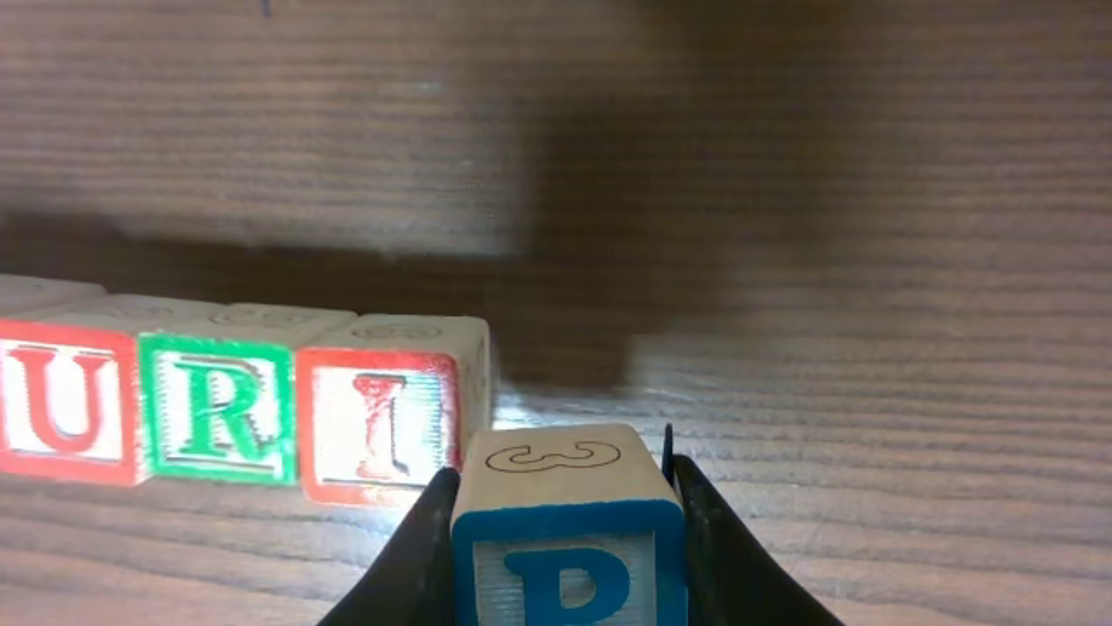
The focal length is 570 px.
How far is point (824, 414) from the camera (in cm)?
12.6
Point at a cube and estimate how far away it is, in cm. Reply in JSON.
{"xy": [569, 510], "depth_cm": 7.2}
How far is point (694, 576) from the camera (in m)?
0.074
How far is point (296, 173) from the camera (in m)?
0.123
